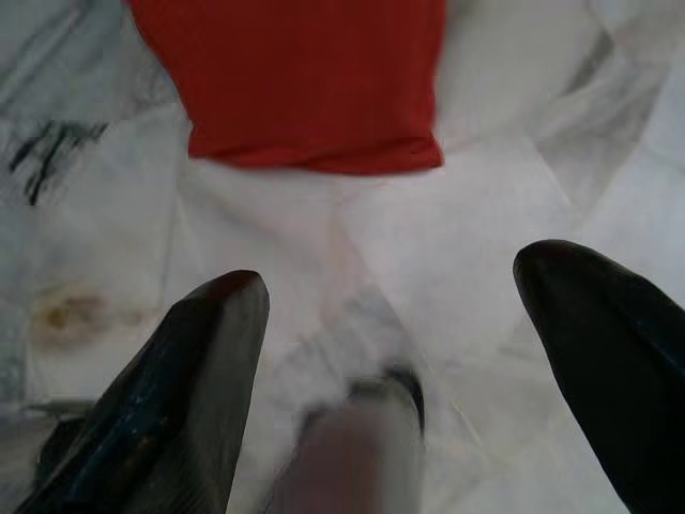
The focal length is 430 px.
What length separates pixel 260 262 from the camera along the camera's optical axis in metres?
0.676

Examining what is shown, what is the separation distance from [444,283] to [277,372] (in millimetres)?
286

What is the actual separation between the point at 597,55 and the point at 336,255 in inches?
18.14

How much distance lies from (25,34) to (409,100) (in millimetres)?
785

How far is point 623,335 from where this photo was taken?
0.065 meters

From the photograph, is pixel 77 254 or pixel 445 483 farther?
pixel 77 254

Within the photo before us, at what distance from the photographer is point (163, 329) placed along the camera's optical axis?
0.068m

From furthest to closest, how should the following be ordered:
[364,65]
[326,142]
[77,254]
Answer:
1. [77,254]
2. [326,142]
3. [364,65]

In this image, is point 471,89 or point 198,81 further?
point 471,89

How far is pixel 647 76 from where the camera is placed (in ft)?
1.921

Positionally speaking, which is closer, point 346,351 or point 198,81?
point 198,81

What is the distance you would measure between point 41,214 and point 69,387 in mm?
321

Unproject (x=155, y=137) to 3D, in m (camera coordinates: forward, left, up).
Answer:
(0.756, 0.325, 0.191)

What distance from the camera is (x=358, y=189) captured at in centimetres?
65.3

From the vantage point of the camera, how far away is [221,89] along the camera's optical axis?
513mm

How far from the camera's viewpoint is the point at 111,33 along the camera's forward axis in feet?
2.610

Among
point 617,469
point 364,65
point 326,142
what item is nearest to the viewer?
point 617,469

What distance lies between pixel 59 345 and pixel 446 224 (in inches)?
28.30

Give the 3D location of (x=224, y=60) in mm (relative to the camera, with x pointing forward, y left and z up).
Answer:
(470, 127, 202)

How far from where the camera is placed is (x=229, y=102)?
53.0 centimetres

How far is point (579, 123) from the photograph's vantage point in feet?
1.960

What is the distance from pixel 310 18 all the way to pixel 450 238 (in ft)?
1.140

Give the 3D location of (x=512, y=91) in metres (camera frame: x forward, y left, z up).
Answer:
(0.614, -0.243, 0.221)
